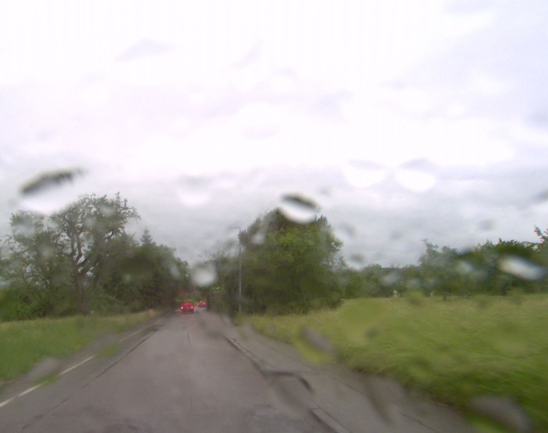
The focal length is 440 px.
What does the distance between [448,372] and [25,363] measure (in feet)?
31.8

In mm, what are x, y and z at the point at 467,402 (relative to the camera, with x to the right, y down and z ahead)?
(2377, 2308, 5772)

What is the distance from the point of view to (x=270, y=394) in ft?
23.4

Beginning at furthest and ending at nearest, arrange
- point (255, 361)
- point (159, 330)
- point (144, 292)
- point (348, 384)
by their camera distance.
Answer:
point (144, 292), point (159, 330), point (255, 361), point (348, 384)

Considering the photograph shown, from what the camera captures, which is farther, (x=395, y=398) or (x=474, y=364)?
(x=395, y=398)

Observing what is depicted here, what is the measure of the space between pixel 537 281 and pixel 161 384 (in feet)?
239

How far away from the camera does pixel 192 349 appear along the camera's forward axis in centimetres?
1482

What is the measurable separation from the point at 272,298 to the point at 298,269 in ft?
12.7

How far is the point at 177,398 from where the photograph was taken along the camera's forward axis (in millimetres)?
6615

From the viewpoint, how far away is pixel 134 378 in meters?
8.56

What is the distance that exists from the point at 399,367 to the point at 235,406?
2.78 metres

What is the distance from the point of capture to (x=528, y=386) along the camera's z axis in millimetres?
4910

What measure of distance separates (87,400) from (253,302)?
29550 mm

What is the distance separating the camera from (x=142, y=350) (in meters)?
14.4

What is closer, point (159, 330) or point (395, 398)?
point (395, 398)

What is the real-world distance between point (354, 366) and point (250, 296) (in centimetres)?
2724

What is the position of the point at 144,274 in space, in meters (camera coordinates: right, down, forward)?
(-15.10, 6.37, 49.25)

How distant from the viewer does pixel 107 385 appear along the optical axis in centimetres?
778

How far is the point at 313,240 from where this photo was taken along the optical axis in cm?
2728

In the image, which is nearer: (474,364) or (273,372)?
(474,364)

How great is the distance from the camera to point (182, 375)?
9166 millimetres

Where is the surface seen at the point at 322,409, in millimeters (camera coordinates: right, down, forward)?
(647, 2538, 5771)

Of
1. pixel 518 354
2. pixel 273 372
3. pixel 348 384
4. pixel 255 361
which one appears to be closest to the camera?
pixel 518 354
